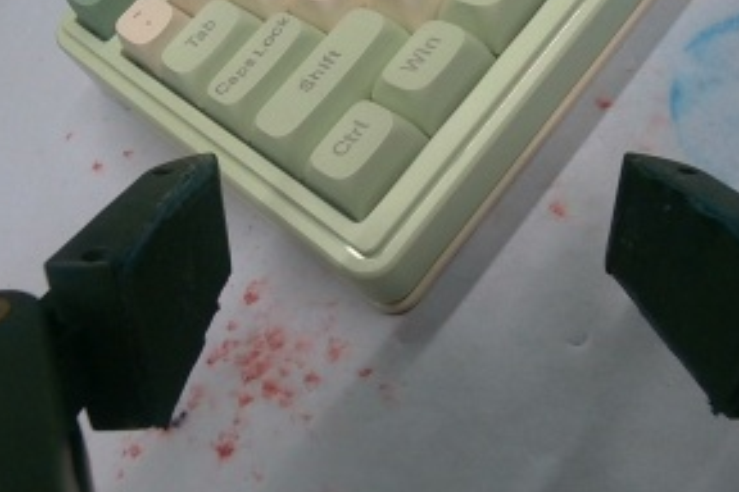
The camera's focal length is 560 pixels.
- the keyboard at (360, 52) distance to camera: 12.0 cm.
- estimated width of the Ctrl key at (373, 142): 2.1 cm.
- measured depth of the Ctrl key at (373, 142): 11.0 cm.
